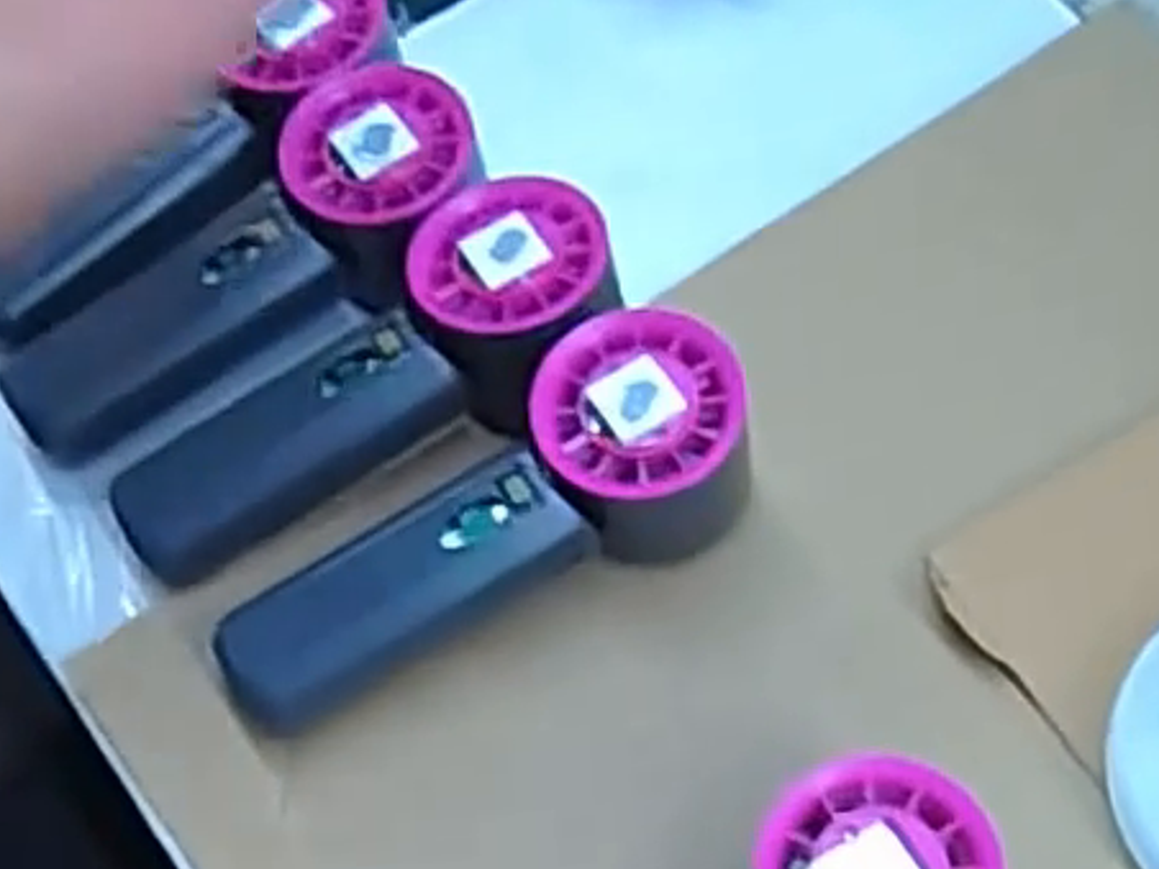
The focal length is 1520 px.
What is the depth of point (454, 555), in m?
0.392
